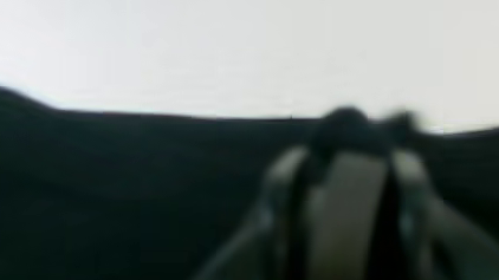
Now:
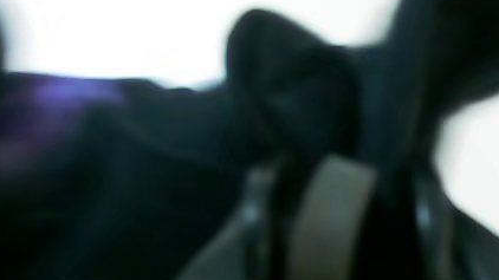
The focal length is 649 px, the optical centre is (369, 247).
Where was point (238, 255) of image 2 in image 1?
on the gripper
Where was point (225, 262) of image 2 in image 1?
on the gripper
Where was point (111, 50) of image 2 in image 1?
out of view
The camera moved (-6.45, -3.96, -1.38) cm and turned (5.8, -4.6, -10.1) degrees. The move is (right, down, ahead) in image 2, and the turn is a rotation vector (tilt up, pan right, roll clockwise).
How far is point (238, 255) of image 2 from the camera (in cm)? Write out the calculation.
Same point in image 1: it moves with the camera, so can't triangulate
Depth by eye ≈ 9.2 cm
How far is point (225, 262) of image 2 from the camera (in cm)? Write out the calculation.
Same point in image 1: it moves with the camera, so can't triangulate
Depth by eye ≈ 9.1 cm
